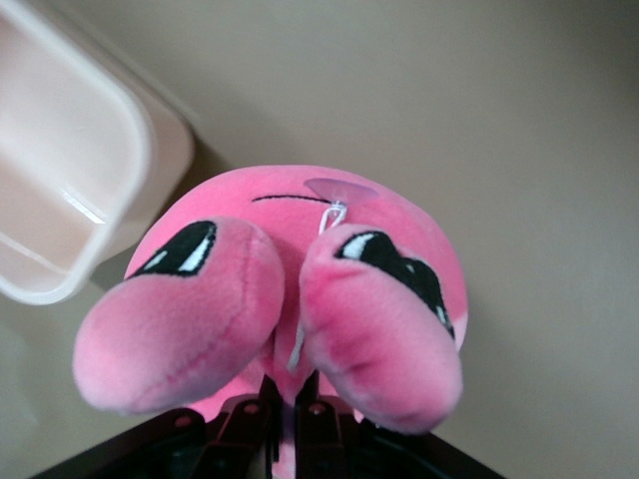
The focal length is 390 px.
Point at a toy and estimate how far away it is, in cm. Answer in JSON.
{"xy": [236, 294], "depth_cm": 9.6}
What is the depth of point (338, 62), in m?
0.41
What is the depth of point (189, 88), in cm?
44.0
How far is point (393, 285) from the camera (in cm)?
9.9
